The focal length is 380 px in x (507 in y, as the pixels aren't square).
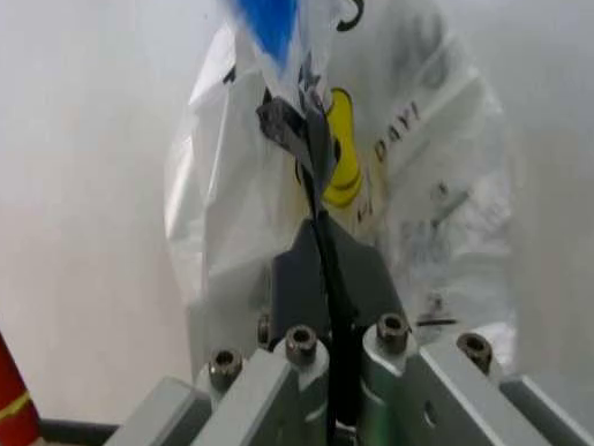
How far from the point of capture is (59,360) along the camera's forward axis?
735 millimetres

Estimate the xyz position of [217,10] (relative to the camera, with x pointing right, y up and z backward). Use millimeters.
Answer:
(-95, 189, -446)

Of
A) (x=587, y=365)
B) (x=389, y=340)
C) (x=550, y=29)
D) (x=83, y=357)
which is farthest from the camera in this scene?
(x=83, y=357)

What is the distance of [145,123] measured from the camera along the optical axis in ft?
1.697

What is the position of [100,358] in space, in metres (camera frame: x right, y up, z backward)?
(-0.377, -0.196, -0.694)

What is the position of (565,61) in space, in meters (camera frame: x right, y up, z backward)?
(0.259, 0.116, -0.373)

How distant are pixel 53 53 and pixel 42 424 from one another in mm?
656

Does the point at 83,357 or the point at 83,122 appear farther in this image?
the point at 83,357

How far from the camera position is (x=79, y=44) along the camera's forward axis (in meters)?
0.509

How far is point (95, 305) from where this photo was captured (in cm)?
65.4

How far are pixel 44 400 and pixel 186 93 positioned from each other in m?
0.674

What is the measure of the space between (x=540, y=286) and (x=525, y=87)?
0.174 metres

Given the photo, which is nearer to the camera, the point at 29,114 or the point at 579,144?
the point at 579,144

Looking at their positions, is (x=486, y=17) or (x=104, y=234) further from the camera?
(x=104, y=234)

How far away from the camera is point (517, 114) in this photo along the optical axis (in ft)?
1.300

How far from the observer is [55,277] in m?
0.663

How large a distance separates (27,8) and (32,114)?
0.386 ft

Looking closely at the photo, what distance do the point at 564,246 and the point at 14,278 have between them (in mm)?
893

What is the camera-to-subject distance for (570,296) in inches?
17.14

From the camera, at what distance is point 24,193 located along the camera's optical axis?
62.1 cm

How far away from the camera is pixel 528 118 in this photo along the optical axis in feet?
1.296

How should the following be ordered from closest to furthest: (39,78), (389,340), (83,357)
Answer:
(389,340), (39,78), (83,357)

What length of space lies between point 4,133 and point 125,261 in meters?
0.257
